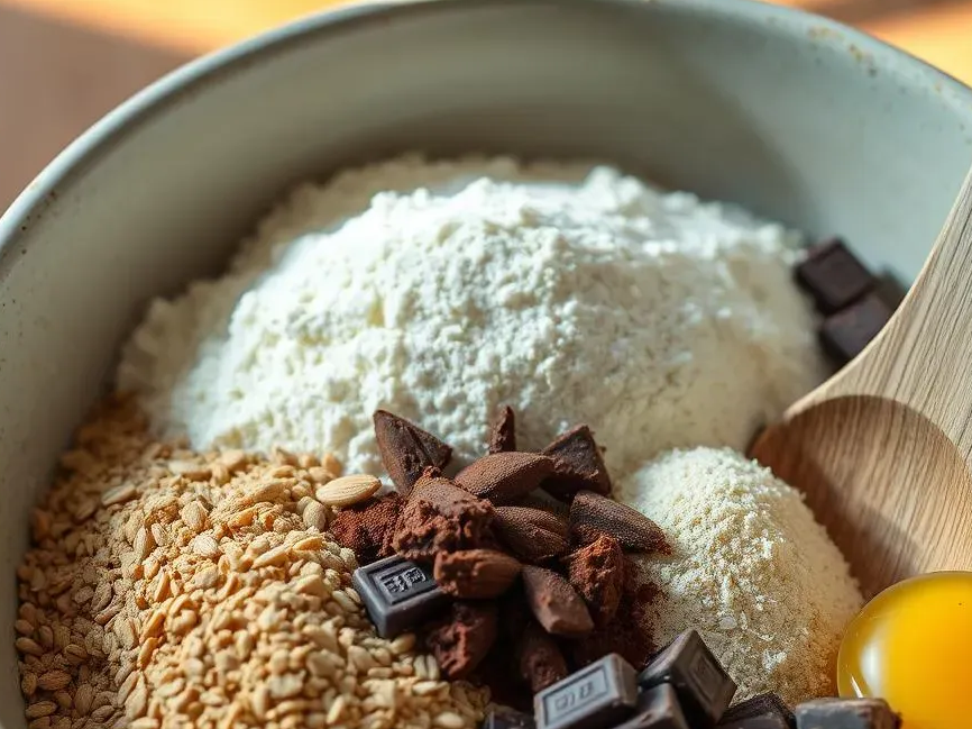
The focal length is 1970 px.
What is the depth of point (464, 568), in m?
0.326
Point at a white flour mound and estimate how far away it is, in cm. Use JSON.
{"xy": [485, 317], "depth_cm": 37.0}
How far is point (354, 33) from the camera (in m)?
0.398
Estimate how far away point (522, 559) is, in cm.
34.0
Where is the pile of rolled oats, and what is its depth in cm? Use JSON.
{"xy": [245, 699], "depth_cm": 31.4}
